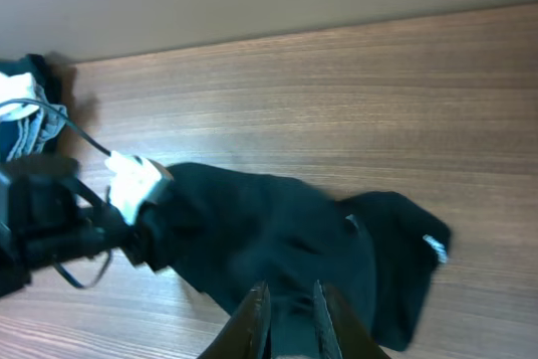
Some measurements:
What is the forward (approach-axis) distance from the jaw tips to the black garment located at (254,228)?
Something like 12.4 inches.
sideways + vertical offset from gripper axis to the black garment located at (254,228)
Move 2.6 inches left and 7.3 inches down.
